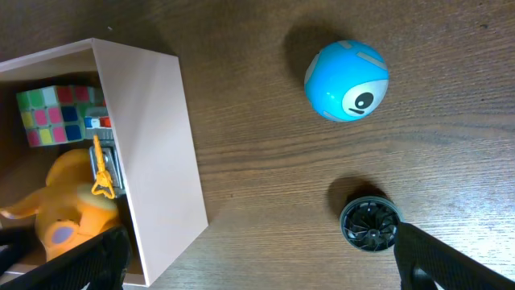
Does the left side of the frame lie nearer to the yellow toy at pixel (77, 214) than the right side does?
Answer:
yes
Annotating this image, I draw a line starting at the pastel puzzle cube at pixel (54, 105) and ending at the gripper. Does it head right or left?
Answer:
right
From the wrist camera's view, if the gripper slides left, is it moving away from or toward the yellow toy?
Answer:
toward
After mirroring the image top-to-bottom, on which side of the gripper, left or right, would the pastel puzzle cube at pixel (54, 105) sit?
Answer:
left
